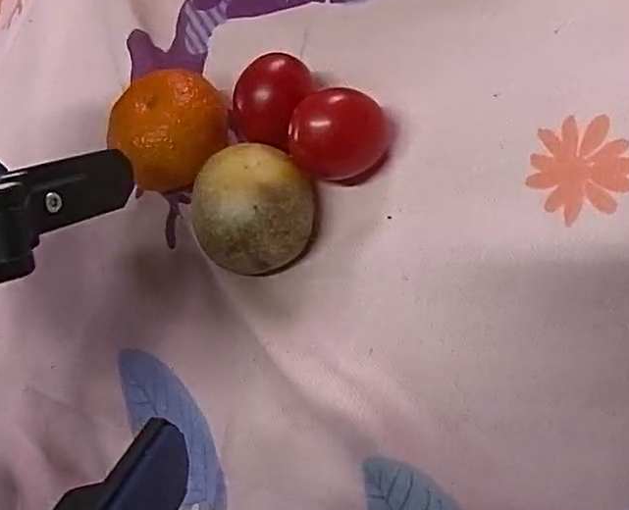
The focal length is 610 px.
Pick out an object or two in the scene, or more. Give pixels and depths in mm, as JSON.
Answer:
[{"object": "mandarin", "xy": [169, 128], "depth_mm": 200}]

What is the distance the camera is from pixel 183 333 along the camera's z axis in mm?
208

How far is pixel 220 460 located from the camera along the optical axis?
18.6 cm

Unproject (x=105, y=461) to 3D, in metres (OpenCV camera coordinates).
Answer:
(-0.082, 0.076, 0.210)

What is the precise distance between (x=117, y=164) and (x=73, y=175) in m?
0.020

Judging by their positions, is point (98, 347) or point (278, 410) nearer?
point (278, 410)

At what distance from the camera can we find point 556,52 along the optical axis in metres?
0.174

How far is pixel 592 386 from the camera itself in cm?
14.1

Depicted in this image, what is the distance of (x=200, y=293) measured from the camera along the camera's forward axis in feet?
0.689

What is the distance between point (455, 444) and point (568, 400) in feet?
0.107

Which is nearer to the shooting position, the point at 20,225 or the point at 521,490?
the point at 20,225

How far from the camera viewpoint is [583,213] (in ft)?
0.507

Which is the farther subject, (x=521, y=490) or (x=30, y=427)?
(x=30, y=427)

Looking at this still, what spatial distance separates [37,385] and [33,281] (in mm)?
49

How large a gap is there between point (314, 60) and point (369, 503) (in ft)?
0.507

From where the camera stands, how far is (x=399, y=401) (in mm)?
164

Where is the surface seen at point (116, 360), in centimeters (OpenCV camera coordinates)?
(-7.7, 4.0, 22.1)

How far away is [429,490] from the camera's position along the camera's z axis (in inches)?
5.98
